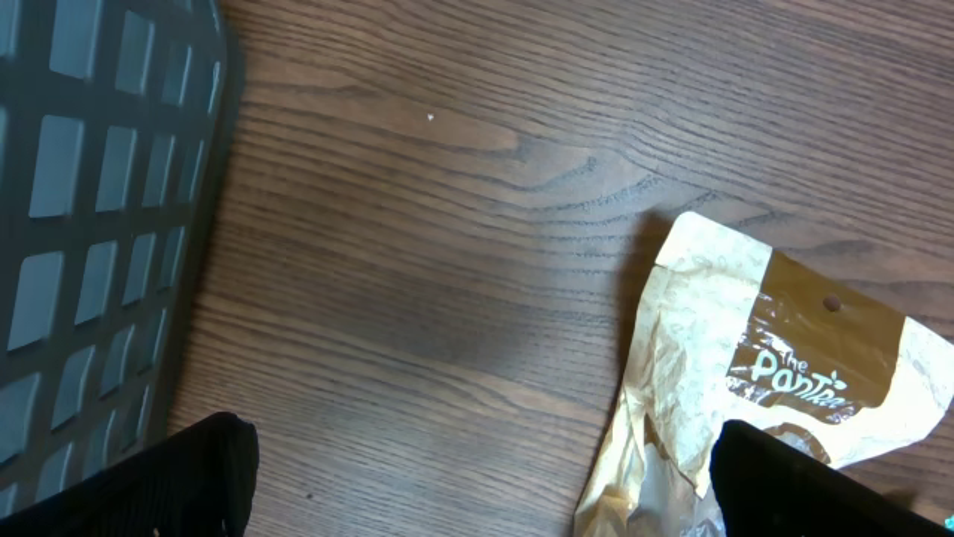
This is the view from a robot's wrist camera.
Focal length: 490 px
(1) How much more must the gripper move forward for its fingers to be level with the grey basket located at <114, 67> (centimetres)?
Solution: 7.4 cm.
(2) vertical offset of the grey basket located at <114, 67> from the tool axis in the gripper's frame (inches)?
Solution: The gripper should go 2.5 in up.
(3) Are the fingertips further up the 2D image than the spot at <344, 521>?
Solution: Yes.
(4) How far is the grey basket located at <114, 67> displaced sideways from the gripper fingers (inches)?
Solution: About 4.0 in to the left, I think.
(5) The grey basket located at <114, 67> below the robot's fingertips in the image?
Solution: No.
